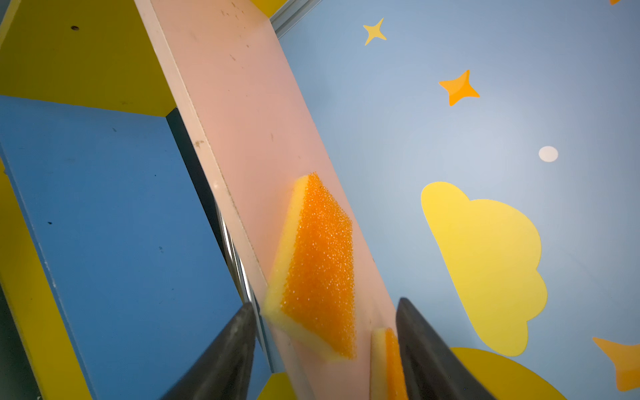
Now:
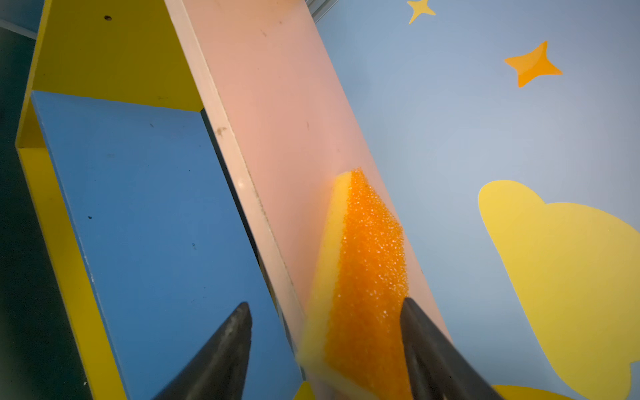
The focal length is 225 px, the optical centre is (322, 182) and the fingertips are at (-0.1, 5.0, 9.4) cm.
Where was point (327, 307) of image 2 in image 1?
[285, 276]
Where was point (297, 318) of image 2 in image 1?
[261, 285]
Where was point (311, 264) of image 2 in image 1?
[273, 247]
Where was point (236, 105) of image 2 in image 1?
[211, 123]
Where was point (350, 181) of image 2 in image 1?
[306, 183]
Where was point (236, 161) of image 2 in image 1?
[211, 168]
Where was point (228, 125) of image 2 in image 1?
[205, 139]
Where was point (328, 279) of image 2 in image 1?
[286, 256]
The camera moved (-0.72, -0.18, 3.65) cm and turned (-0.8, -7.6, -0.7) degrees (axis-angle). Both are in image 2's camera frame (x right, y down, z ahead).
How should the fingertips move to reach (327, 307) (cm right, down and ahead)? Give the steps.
In image 1: (285, 276)
Lens distortion: small
With the camera's turn undone = (285, 276) rotated by (0.8, 7.6, 0.7) degrees = (314, 271)
Shift in y = 271 - 307 = -36 px
Pixels from centre = 271 - 182 = 89 px
Depth = (focal length * move down - pixels from centre * move ahead) / shift = (225 * (-0.18) - 89 * 3.65) / (-36) = (-40.5 - 324.85) / (-36) = -365.35 / (-36) = 10.1 cm
Right of the camera ≈ 0.3 cm
Down from the camera ≈ 5.2 cm
From the fingertips = (right, down, depth) - fingertips = (0.3, 5.2, 10.1) - (-0.1, 5.0, 9.4) = (0.4, 0.2, 0.7) cm
Between the fingers? maybe
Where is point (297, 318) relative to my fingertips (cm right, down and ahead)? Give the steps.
In image 1: (261, 285)
Lens distortion: small
With the camera's turn undone = (261, 285) rotated by (0.8, 7.6, 0.7) degrees = (291, 278)
Shift in y = 278 - 318 = -40 px
Pixels from centre = 278 - 182 = 96 px
Depth = (focal length * move down - pixels from centre * move ahead) / shift = (225 * (-0.18) - 96 * 3.65) / (-40) = (-40.5 - 350.4) / (-40) = -390.9 / (-40) = 9.8 cm
Right of the camera ≈ -1.1 cm
Down from the camera ≈ 5.5 cm
From the fingertips = (right, down, depth) - fingertips = (-1.1, 5.5, 9.8) - (-0.1, 5.0, 9.4) = (-1.0, 0.5, 0.4) cm
Between the fingers? yes
